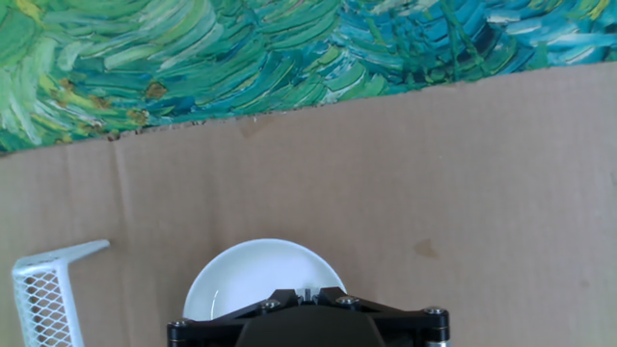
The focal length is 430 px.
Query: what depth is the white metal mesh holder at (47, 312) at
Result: 10.5 inches
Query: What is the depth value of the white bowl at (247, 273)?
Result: 11.1 inches
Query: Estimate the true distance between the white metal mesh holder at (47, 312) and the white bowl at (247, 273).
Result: 4.8 inches
